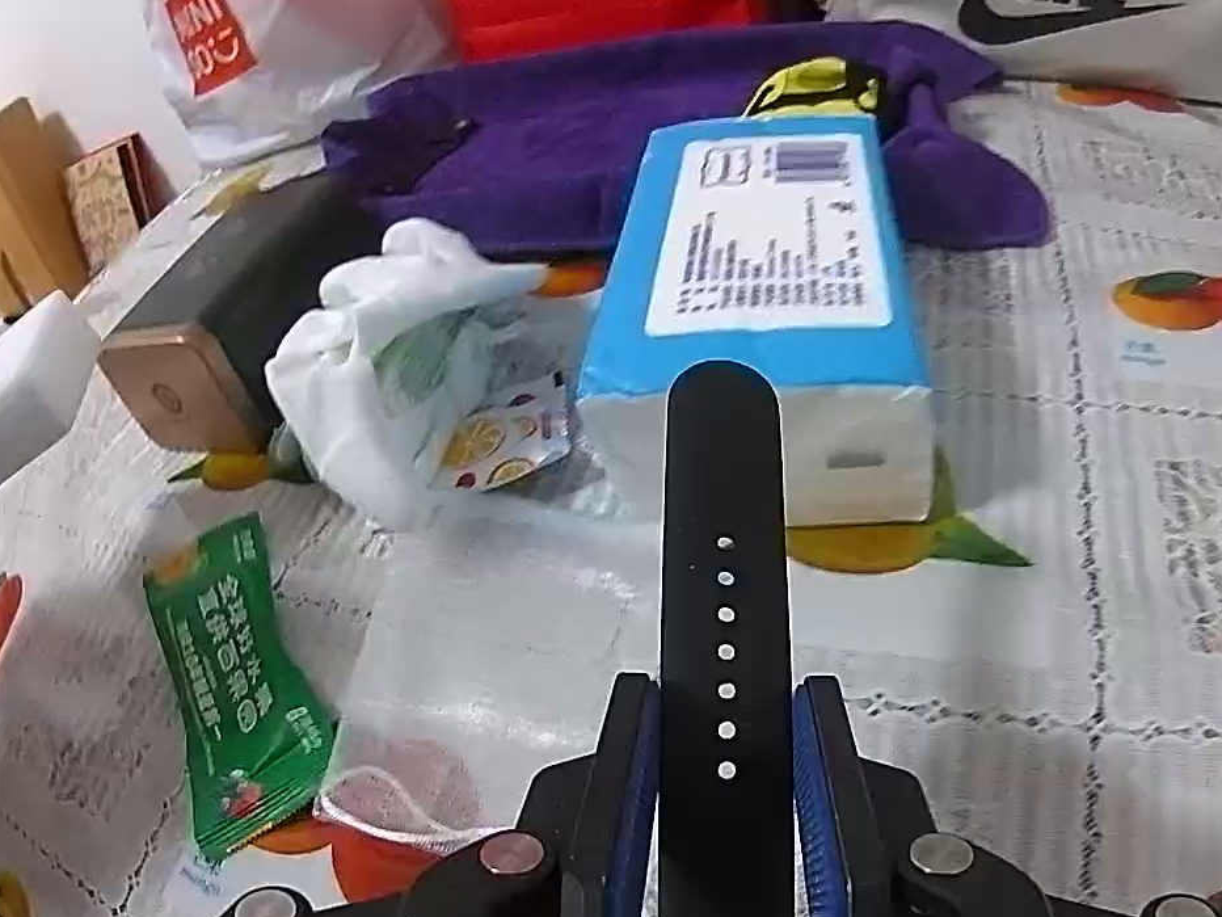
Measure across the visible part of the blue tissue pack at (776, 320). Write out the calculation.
Actual size ≈ 8.5 cm
Endpoints: (592, 330), (912, 314)
Size in pixels = √((912 − 592)² + (330 − 314)²) = 320 px
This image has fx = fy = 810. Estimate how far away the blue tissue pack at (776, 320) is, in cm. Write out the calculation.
Depth = focal length × actual size / size in pixels = 810 × 8.5 / 320 = 21.5 cm
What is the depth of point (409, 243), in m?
0.274
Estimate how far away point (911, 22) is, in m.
0.421
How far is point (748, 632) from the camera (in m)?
0.124
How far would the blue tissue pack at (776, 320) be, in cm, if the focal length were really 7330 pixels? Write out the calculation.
Depth = focal length × actual size / size in pixels = 7330 × 8.5 / 320 = 194.7 cm
